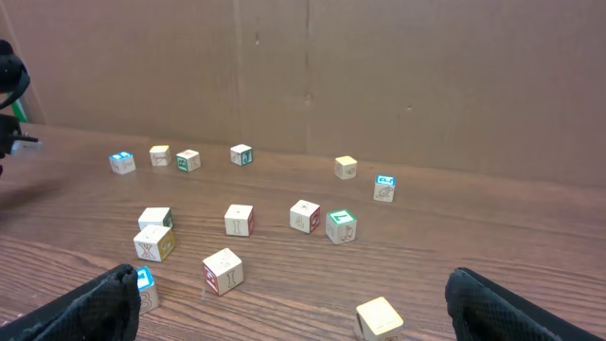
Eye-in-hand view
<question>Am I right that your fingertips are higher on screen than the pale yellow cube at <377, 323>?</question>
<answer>Yes.</answer>
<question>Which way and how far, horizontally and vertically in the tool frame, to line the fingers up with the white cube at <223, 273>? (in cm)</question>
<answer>Left 7.8 centimeters and down 15.1 centimeters.</answer>
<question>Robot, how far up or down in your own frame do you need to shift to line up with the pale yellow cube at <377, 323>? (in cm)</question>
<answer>Down 15.0 centimeters.</answer>
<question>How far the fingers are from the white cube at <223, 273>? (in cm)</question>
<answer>23.6 centimeters.</answer>
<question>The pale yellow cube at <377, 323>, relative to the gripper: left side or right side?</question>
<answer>Right.</answer>
